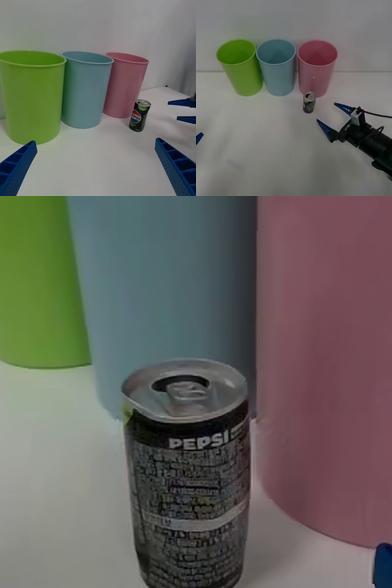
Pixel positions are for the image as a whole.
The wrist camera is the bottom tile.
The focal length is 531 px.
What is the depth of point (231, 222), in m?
0.31
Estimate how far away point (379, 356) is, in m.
0.22
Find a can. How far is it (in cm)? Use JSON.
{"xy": [185, 480], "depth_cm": 21.4}
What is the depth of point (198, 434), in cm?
20.0
